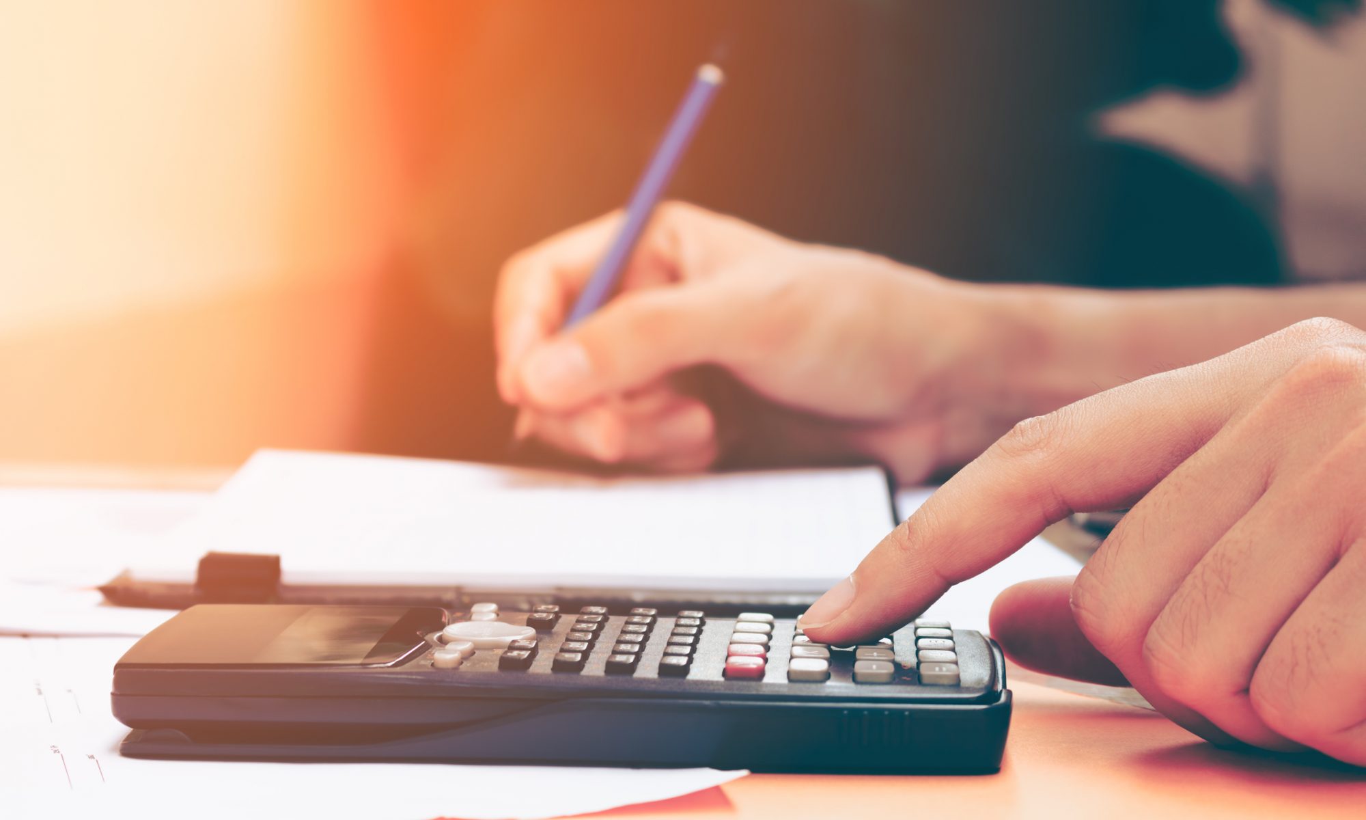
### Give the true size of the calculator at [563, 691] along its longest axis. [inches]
5.5 in

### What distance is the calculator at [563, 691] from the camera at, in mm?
239 mm

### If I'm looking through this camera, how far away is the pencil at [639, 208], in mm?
520 mm

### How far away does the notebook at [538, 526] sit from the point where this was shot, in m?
0.369 m

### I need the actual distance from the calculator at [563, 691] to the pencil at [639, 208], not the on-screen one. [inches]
11.9 in

